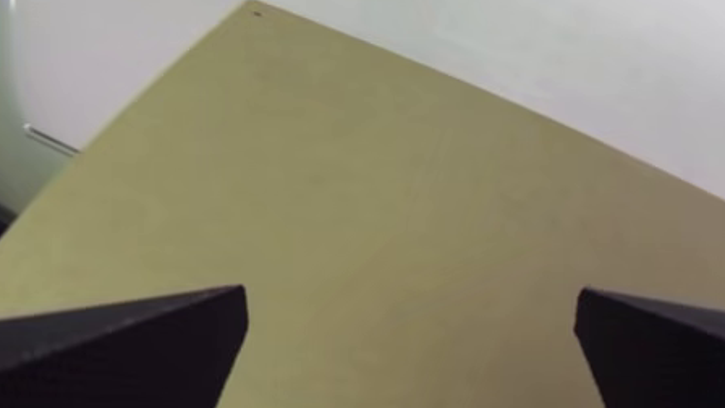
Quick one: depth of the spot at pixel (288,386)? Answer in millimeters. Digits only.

308

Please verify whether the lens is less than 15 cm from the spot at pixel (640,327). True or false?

True.

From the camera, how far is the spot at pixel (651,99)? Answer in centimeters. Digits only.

51.6

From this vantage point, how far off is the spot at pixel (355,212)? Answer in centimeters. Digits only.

40.6

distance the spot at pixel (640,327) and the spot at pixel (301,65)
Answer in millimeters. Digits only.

465

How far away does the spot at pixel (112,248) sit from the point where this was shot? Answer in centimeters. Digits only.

33.6

